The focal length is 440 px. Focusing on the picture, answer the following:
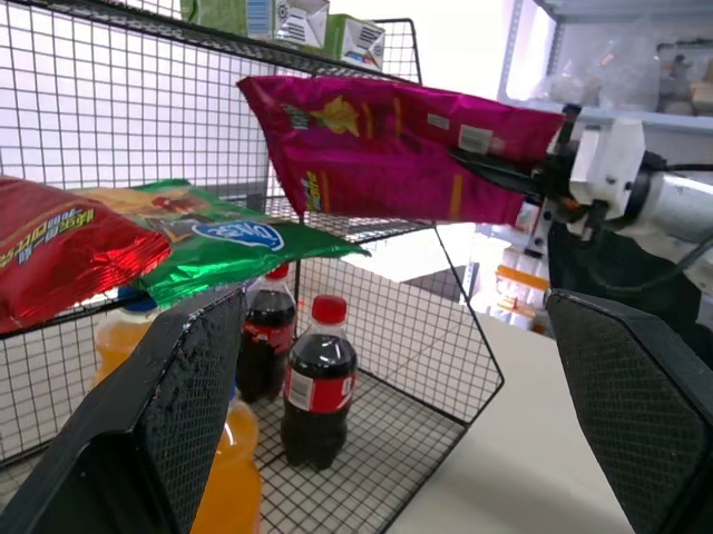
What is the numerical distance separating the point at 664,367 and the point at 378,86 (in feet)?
0.96

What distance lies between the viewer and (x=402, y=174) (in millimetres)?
343

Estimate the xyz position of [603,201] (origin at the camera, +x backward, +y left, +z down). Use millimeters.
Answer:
(-295, -167, -48)

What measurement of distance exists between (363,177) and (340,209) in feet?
0.12

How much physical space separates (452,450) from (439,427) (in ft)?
0.11

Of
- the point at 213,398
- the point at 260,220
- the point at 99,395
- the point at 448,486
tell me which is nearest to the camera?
the point at 99,395

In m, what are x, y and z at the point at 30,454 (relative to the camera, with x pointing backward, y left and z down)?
(-0.346, 0.262, 0.147)

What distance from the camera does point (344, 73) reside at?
38.5 centimetres

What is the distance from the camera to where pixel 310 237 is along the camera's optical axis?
0.892ft

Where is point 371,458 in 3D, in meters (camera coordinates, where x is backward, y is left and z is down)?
(-0.397, -0.013, 0.171)

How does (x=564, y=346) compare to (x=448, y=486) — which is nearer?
(x=564, y=346)

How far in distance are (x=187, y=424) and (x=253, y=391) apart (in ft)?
1.24

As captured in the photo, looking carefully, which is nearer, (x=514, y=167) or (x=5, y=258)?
(x=5, y=258)

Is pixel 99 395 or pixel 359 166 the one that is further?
pixel 359 166

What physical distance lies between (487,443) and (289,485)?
20.2cm

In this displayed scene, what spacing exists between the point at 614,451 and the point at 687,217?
0.31 meters

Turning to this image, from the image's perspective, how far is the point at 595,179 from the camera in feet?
0.93

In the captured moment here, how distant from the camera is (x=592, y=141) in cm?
28.4

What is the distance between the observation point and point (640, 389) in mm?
69

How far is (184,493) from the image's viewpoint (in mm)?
67

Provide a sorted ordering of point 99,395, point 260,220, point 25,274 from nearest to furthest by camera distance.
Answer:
point 99,395 < point 25,274 < point 260,220

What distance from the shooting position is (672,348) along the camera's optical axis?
0.223 ft

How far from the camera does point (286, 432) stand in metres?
0.36
